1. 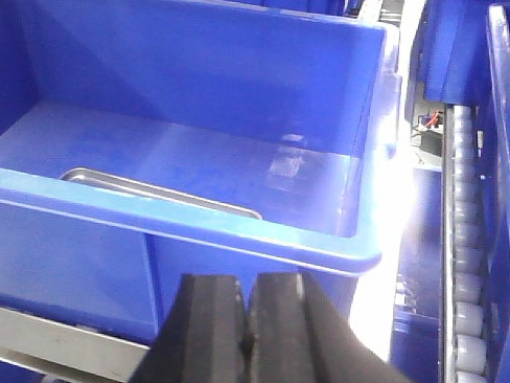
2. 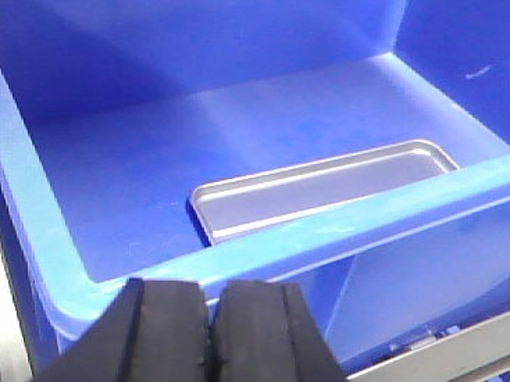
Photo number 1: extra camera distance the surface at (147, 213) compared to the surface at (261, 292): 0.20 meters
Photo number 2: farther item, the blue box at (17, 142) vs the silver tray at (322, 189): the silver tray
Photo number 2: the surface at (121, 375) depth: 0.09 meters
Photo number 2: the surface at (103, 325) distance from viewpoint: 0.10 meters
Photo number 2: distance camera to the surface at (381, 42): 0.74 meters
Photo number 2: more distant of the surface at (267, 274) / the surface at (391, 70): the surface at (391, 70)
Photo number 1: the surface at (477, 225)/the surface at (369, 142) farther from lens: the surface at (477, 225)
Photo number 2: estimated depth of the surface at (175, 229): 0.51 meters
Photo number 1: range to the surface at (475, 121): 0.70 meters
